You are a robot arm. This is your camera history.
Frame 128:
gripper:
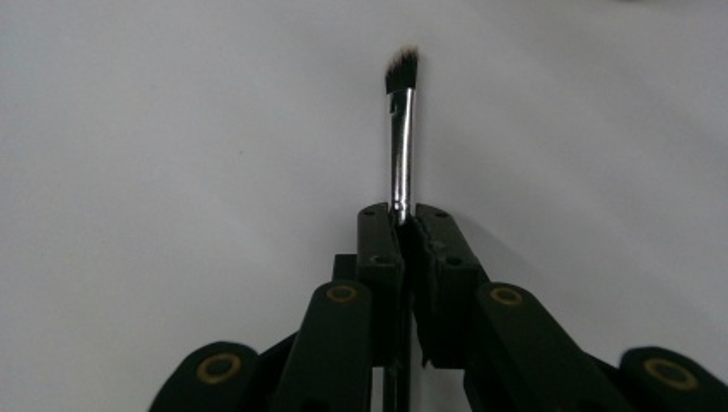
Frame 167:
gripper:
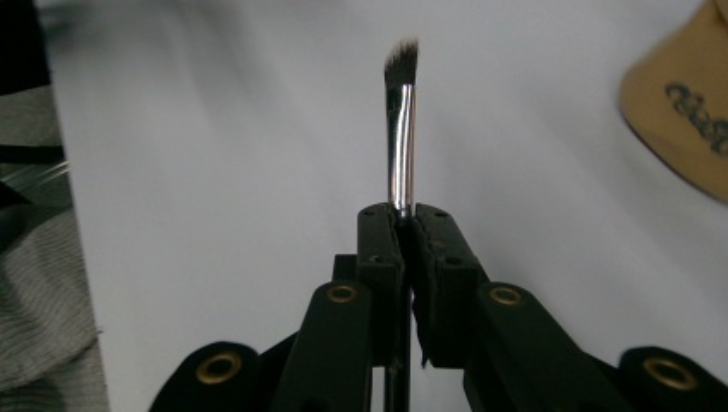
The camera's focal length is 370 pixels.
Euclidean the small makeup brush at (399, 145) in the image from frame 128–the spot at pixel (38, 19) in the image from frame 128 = 12.7 centimeters
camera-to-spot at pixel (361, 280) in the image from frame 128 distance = 7.2 centimeters
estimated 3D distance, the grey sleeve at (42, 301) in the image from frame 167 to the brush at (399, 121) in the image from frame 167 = 32.2 centimeters
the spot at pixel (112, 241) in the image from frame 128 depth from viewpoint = 11.5 centimeters
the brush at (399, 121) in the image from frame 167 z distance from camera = 9.0 centimeters
